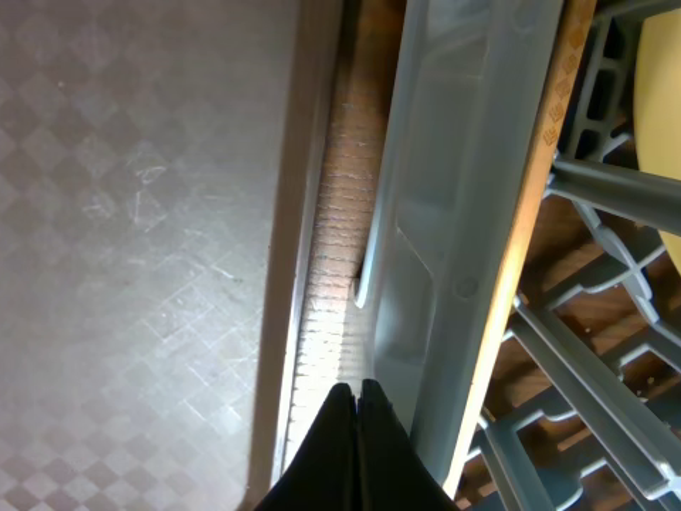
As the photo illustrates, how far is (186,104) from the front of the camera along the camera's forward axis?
0.158 metres

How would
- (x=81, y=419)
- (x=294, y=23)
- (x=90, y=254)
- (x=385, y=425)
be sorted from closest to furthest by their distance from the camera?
(x=385, y=425)
(x=294, y=23)
(x=90, y=254)
(x=81, y=419)

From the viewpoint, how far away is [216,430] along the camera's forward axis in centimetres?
19.8

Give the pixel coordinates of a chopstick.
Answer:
(535, 179)

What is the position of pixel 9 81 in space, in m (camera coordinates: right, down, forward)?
(-0.111, -0.059, 0.155)

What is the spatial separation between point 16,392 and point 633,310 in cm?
25.5

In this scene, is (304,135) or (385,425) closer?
(385,425)

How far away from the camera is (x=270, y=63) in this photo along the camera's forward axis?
15.4 cm

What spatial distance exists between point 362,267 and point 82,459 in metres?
0.150

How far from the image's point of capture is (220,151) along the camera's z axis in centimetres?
16.3

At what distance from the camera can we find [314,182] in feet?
0.545

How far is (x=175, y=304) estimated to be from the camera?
18.0 cm

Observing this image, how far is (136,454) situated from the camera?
0.660ft

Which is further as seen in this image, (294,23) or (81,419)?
(81,419)

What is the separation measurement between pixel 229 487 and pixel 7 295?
121mm

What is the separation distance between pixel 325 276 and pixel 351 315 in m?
0.019

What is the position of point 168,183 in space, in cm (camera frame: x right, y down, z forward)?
(-6.2, -2.6, 16.6)

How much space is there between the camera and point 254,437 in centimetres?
19.9
